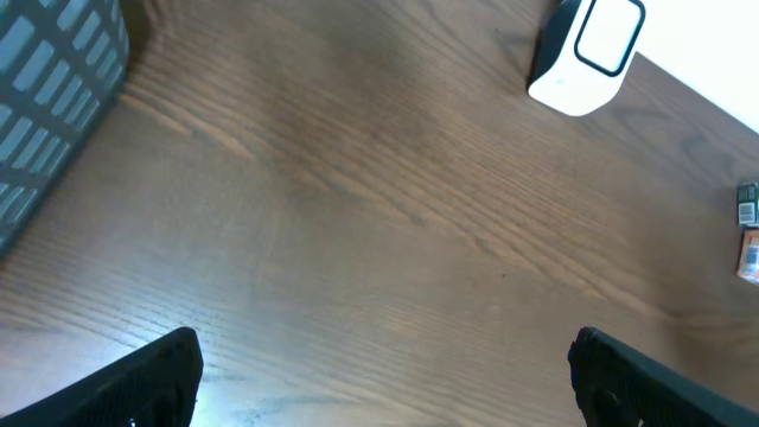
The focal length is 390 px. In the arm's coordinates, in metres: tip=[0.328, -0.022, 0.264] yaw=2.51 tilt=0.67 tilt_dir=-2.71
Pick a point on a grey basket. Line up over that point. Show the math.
Grey basket: pixel (64, 39)
Going straight down, the gripper lands at: (272, 282)
Offset right in the picture ≈ -0.124 m
Offset up in the picture ≈ 0.135 m
Picture right, in the arm's axes = (cos(yaw), sin(yaw)) = (cos(2.51), sin(2.51)) = (-0.807, 0.590)
Picture up, in the arm's axes = (-sin(yaw), cos(yaw)) = (-0.590, -0.807)
Move = offset right × picture right + offset up × picture up = -0.124 × (-0.807, 0.590) + 0.135 × (-0.590, -0.807) = (0.020, -0.182) m
Goal = tip + move = (0.328, -0.022) + (0.020, -0.182) = (0.348, -0.204) m
Length of the move = √(0.020² + (-0.182)²) = 0.183 m
Lined up before the move (within 0.02 m)? 0.183 ≥ 0.02, so no
